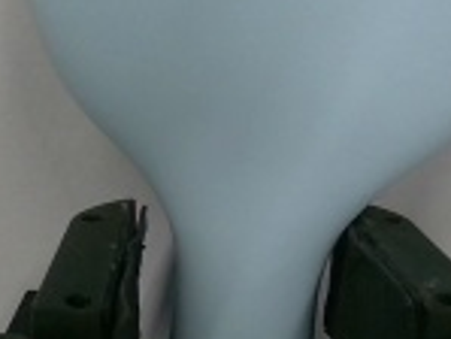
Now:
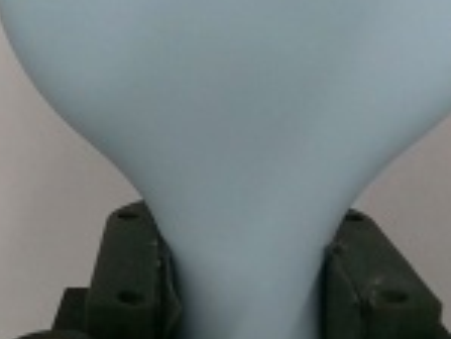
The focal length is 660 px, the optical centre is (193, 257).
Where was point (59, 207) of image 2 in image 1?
out of view
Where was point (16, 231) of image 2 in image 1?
out of view
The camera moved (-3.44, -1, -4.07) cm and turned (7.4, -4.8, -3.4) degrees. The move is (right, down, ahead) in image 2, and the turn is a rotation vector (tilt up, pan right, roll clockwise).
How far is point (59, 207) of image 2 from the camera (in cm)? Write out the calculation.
Match in image 1: out of view, so can't triangulate
Depth by eye ≈ 17.4 cm
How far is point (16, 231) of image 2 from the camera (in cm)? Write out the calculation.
Match in image 1: out of view, so can't triangulate
Depth by eye ≈ 17.5 cm
